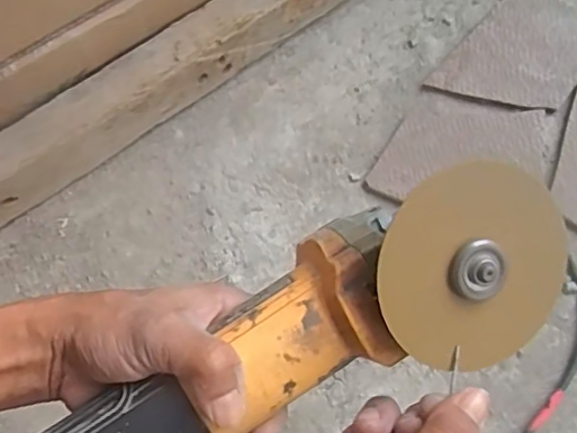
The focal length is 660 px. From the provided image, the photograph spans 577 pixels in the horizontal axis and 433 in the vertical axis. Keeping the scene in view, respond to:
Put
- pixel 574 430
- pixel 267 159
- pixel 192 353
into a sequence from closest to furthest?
pixel 192 353
pixel 574 430
pixel 267 159

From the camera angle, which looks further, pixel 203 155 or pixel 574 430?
pixel 203 155

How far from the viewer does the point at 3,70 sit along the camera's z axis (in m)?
0.49

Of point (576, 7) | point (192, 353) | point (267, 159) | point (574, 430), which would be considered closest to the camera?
point (192, 353)

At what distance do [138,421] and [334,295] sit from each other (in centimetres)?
10.8

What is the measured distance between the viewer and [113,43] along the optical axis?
542 mm

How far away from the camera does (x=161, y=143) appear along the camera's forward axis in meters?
0.61

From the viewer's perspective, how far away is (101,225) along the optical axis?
58.5 cm

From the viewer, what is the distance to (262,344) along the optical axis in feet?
1.03

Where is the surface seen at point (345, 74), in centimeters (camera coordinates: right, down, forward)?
(5.6, -13.8, 64.2)

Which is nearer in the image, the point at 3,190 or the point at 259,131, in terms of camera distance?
the point at 3,190

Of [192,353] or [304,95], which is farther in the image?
[304,95]

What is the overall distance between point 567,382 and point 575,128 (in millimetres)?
236

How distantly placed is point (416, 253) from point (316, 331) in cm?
6.2

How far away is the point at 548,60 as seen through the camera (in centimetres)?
64.1

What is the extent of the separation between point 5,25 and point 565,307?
48.5 centimetres

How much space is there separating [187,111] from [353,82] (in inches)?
6.41

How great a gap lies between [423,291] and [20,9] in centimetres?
33.9

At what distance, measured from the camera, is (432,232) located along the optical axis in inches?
11.84

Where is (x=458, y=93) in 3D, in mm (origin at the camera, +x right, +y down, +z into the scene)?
(162, -117, 626)

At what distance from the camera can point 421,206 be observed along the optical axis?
0.978 feet

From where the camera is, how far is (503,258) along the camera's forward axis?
30.6cm

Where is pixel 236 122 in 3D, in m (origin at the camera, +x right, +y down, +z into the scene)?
(-0.049, -0.089, 0.621)
